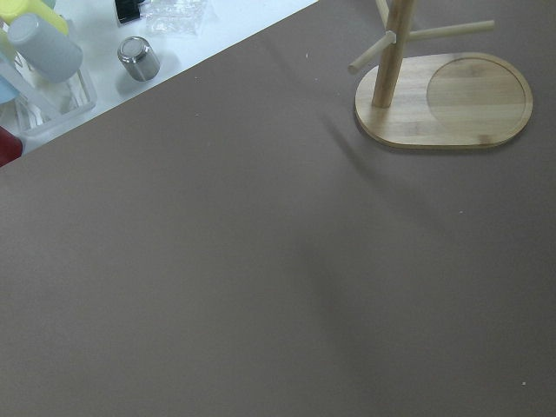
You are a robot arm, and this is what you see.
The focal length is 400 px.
The range from the camera to the storage rack seen at (443, 108) is 20.3 inches.
The surface at (142, 172) lies at roughly 21.2 inches from the camera.
From where the picture was taken, the surface at (370, 195) is about 19.5 inches away.
The scene depth at the surface at (397, 129) is 20.1 inches.
The real-world distance between the surface at (397, 129) and the storage rack seen at (443, 108) is approximately 2.6 inches.
The depth of the surface at (199, 98) is 22.4 inches.
Relative to the camera, the surface at (109, 195) sits at a depth of 21.0 inches.
